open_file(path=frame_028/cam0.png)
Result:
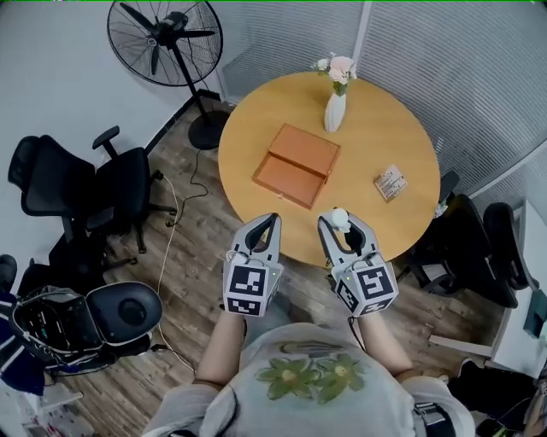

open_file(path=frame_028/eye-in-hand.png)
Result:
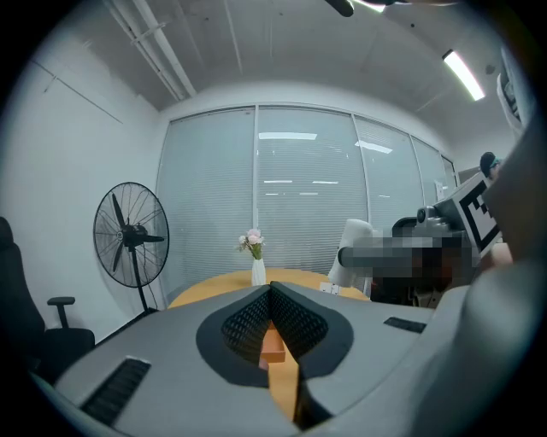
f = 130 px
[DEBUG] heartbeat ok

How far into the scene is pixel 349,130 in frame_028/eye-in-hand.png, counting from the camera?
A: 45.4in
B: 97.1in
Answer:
A
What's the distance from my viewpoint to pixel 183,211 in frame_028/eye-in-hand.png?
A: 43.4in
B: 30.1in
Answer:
A
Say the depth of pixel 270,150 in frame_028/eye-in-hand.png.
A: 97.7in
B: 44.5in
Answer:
B
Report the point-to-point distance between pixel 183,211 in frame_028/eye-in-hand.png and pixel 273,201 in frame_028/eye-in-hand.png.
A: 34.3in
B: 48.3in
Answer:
A
